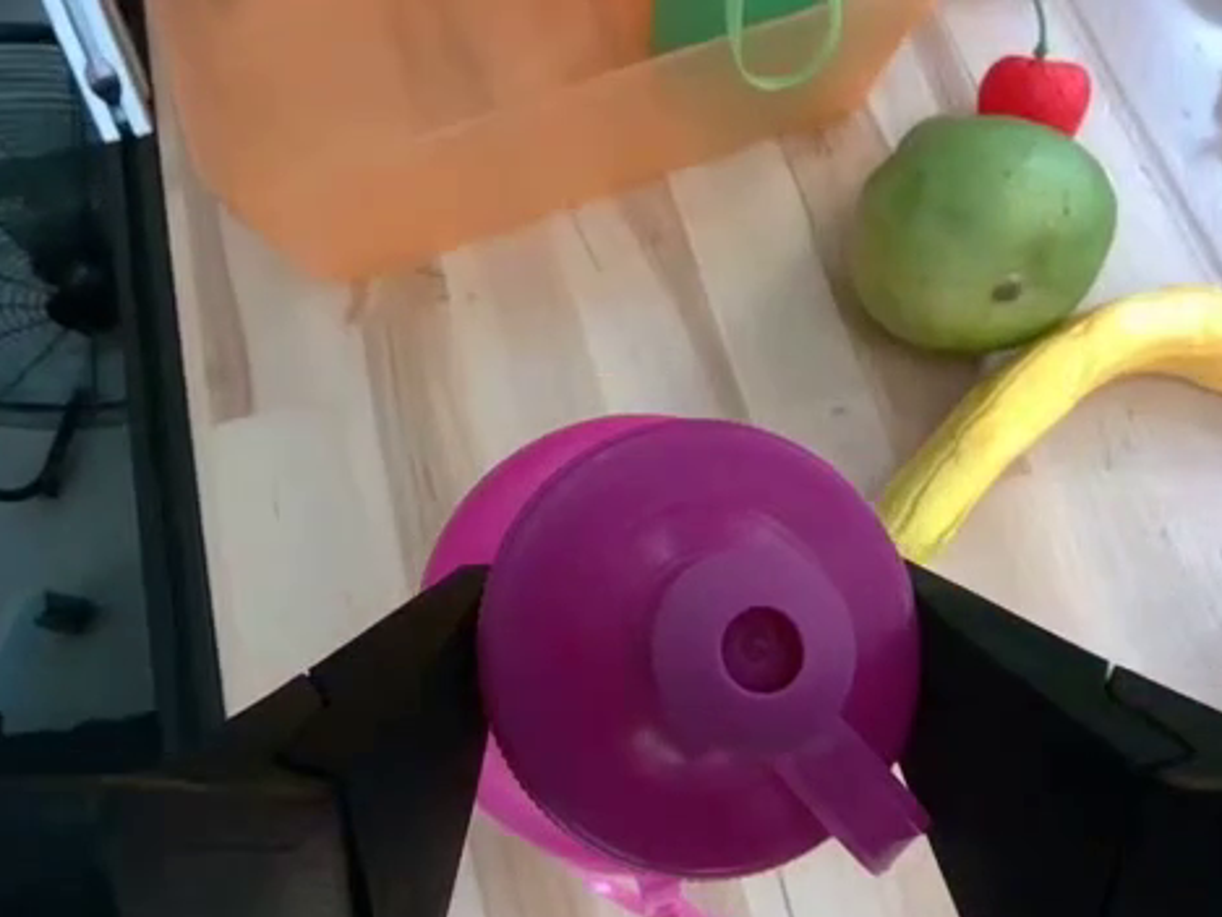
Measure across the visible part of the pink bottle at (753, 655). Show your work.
Actual size ~ 4.5 cm
Endpoints: (491, 720), (912, 616)
Apparent size = sqrt((912 - 491)**2 + (720 - 616)**2) = 434 px
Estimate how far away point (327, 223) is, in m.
0.271
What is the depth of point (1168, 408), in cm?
29.4
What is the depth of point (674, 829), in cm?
8.4
